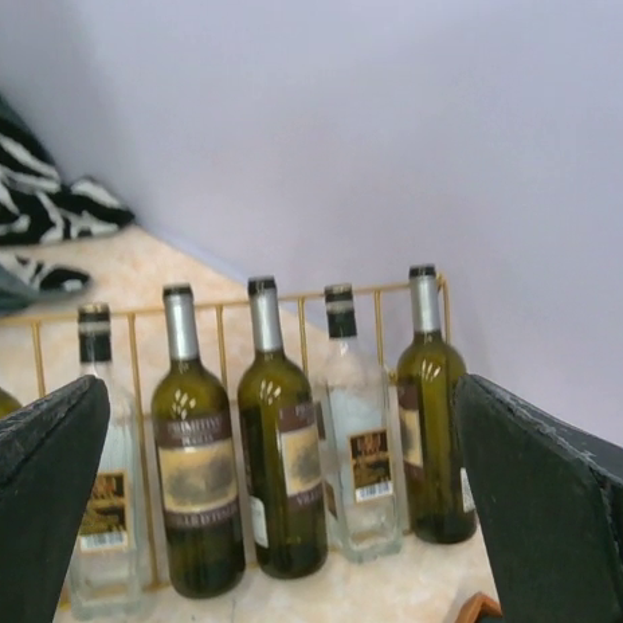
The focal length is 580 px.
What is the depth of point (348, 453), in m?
0.570
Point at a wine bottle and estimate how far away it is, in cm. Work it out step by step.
Position in the image: (428, 371)
Edge pixels: (423, 265), (443, 543)
Apparent span = √((443 - 423)² + (543 - 265)²) = 279 px
Actual span ≈ 29.3 cm
Depth = focal length · actual span / apparent span = 580 · 29.3 / 279 = 60.9 cm
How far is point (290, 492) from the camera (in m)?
0.549
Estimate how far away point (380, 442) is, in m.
0.580
